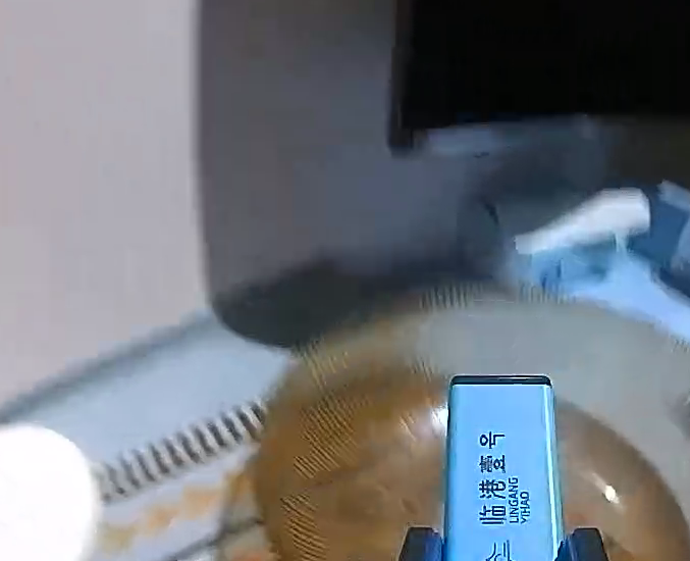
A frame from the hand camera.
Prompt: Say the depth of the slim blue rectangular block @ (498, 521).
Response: 11.0 cm

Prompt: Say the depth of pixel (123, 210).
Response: 39.5 cm

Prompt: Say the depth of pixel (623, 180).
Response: 65.7 cm

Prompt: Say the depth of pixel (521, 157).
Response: 56.2 cm

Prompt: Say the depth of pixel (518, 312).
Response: 39.1 cm

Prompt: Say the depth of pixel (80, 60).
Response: 33.7 cm

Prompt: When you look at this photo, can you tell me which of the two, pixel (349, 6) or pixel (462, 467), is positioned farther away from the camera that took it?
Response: Pixel (349, 6)

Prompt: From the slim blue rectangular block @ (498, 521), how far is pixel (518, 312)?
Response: 29.4 cm

